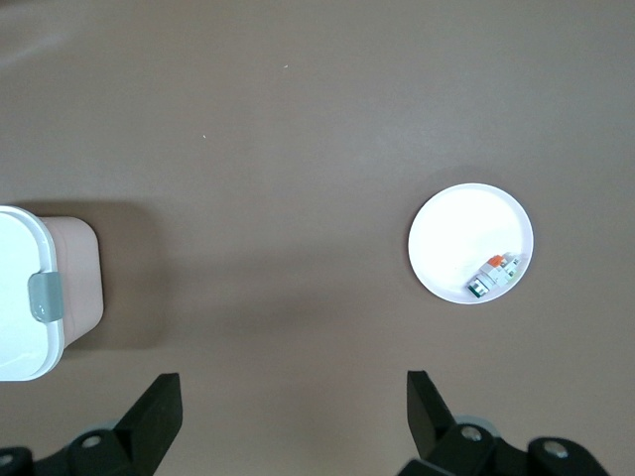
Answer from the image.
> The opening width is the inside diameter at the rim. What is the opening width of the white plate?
around 17 cm
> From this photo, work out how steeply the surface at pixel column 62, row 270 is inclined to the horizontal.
around 70°
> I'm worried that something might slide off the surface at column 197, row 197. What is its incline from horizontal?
around 0°
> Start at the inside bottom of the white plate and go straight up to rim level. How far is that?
around 1 cm
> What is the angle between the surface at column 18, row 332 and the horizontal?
around 1°
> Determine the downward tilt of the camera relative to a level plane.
around 81°
